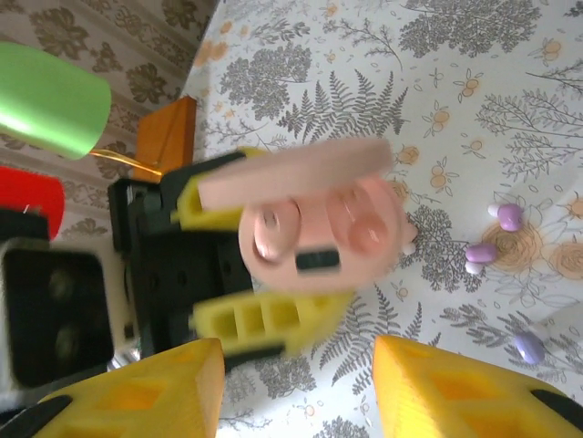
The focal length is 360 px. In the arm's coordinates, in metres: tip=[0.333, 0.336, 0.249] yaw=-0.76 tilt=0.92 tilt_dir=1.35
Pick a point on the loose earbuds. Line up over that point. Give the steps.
Loose earbuds: pixel (480, 253)
Where the gripper would land: (461, 336)
Error right in the picture ≈ 0.025 m
Error up in the picture ≈ 0.061 m
Picture right, in the arm's axes = (cos(yaw), sin(yaw)) = (cos(-0.76), sin(-0.76)) = (0.725, -0.689)
Picture up, in the arm's axes = (-sin(yaw), cos(yaw)) = (0.689, 0.725)
Move = error right × picture right + error up × picture up = 0.025 × (0.725, -0.689) + 0.061 × (0.689, 0.725) = (0.060, 0.027) m
New position = tip + move = (0.333, 0.336) + (0.060, 0.027) = (0.393, 0.363) m
Length of the move = √(0.060² + 0.027²) = 0.066 m
Lined up already (within 0.02 m)? 0.066 ≥ 0.02, so no
